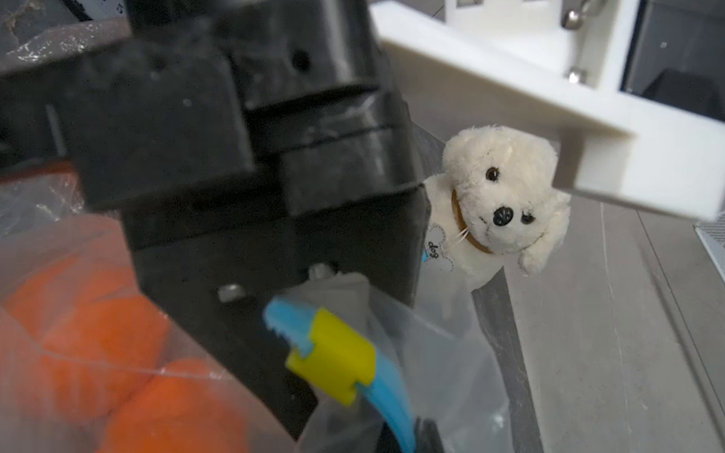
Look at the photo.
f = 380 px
Is the point at (53, 170) more than 100 millimetres from where the picture was taken? Return a boolean. False
Out of the point at (563, 291) and the blue zip strip at (392, 408), which one is the farther away? The point at (563, 291)
Where along the depth axis is the point at (674, 366), counting from the camera? No need to be exact. Don't use digits. Four hundred thirty-nine millimetres
Which is nearer in depth, the point at (487, 177) or the point at (665, 294)? The point at (487, 177)
Say the depth of the point at (257, 254). No need to be exact. Don't use digits. Eighty-nine millimetres
